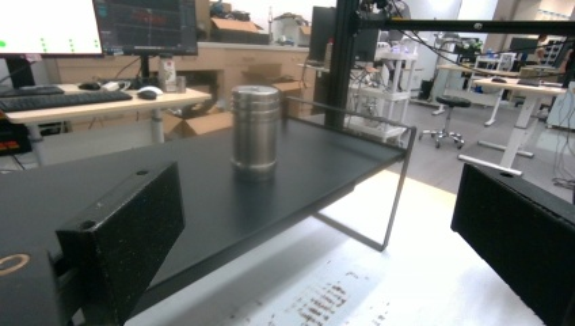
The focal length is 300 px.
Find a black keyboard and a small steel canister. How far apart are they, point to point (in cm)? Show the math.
Black keyboard: pixel (12, 105), depth ≈ 102.4 cm
Small steel canister: pixel (254, 98), depth ≈ 23.6 cm
Difference in the image plane ≈ 94.8 cm
Depth difference = 102.4 − 23.6 = 78.8 cm
Straight-line distance = √(difference in the image plane² + depth difference²) = √(94.8² + 78.8²) = 123.3 cm
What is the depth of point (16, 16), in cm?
115.8
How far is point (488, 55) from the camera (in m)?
4.88
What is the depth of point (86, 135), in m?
1.49
